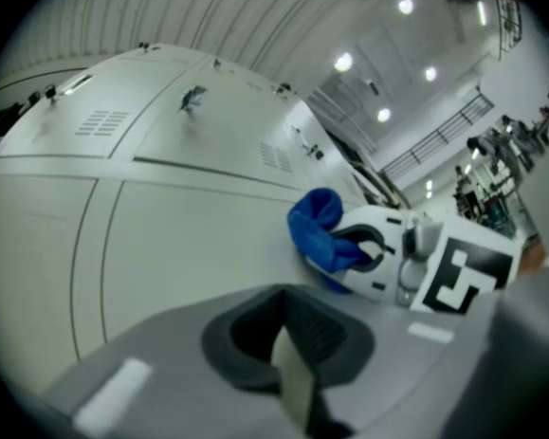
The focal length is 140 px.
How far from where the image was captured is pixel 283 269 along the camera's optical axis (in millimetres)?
165

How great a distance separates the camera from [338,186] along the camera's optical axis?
14.10 inches

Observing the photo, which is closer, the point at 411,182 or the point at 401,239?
the point at 401,239

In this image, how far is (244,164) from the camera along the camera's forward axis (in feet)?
0.675

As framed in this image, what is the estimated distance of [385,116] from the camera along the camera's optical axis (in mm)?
3317

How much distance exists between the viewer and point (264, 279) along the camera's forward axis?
0.146 meters

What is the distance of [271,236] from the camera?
17.6cm

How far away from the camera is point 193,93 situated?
22.2cm

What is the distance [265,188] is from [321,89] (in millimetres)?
4629

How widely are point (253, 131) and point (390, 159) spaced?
5696 mm

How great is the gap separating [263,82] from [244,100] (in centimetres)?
40.4

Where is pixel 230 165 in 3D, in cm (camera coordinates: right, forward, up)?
(-6.2, 19.1, 7.6)

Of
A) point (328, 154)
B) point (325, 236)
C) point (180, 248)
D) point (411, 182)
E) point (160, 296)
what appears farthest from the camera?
point (411, 182)

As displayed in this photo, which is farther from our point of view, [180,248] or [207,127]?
[207,127]

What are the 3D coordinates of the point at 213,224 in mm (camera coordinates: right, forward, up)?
(-64, 144, -5)

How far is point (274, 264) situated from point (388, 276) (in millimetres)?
118

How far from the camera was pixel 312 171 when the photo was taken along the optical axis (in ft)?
1.029

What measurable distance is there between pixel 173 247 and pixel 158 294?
0.042 m

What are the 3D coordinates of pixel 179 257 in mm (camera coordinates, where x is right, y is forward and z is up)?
(-85, 114, -34)

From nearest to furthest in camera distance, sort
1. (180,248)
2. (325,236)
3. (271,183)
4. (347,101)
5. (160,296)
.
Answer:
(160,296), (180,248), (325,236), (271,183), (347,101)

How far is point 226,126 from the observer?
0.738 ft

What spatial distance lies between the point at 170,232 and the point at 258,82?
722 mm

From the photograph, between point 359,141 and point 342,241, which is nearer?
point 342,241
